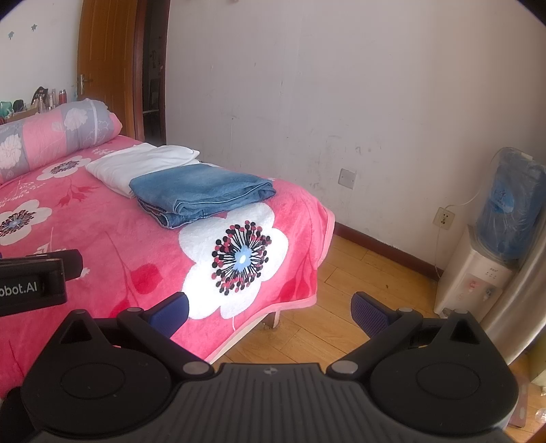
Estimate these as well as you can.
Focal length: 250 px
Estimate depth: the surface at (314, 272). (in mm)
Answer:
It's 671 mm away.
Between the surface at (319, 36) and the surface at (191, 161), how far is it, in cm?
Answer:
Straight line: 93.5 cm.
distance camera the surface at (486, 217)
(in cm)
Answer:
It's 68.0 cm away.
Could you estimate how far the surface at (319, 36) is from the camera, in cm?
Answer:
The surface at (319, 36) sits about 96.1 cm away.
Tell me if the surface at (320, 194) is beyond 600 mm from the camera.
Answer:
yes
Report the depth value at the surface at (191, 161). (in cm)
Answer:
Roughly 73.1 cm from the viewpoint.
